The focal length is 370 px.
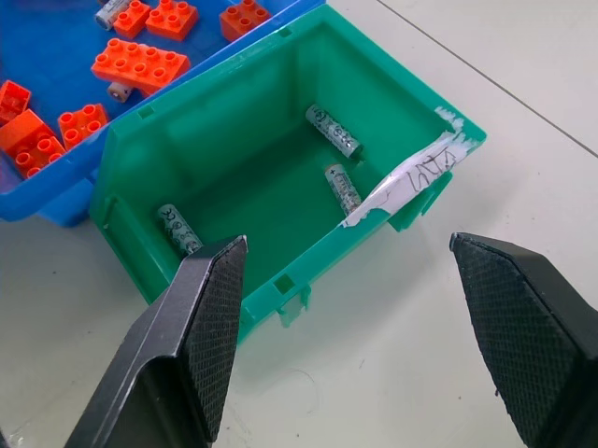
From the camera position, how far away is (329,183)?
0.247 m

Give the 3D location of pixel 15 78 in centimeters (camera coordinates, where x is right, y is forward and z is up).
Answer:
(-21.0, 27.4, 11.0)

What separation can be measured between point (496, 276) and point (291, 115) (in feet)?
0.670

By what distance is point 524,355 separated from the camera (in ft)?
0.228

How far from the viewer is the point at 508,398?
0.075 m

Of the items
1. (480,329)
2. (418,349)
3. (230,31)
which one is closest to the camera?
(480,329)

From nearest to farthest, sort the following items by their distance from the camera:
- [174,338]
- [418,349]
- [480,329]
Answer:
1. [174,338]
2. [480,329]
3. [418,349]

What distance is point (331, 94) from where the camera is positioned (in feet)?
0.812

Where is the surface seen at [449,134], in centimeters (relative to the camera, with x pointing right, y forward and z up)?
(7.9, 18.7, 4.6)

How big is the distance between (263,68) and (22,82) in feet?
0.646

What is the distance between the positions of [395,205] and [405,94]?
0.229ft

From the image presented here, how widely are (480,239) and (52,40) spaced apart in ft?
1.141

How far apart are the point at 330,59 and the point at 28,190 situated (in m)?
0.183

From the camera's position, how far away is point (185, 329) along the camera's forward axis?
61 mm

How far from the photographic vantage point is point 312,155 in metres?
0.261

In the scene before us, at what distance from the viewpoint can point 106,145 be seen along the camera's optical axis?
0.180 meters

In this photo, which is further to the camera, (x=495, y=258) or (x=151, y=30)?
(x=151, y=30)

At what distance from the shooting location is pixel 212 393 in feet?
0.223

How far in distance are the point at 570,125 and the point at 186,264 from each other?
0.341 metres

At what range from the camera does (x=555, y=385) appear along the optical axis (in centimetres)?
6.1

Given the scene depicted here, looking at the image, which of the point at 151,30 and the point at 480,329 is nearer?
the point at 480,329

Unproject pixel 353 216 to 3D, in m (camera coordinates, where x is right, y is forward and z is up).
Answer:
(0.027, 0.167, 0.004)
